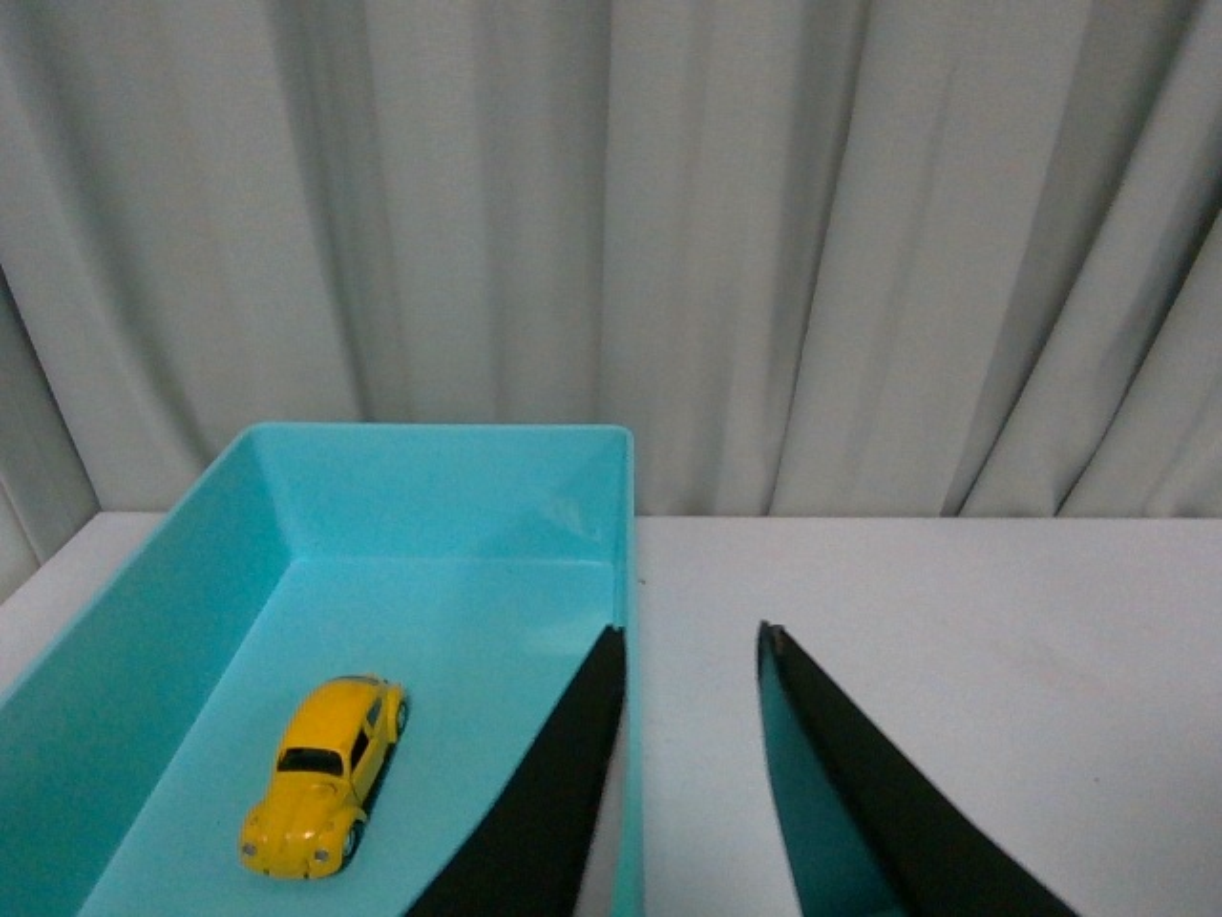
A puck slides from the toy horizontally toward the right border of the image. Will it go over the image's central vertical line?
yes
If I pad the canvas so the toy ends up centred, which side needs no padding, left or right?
right
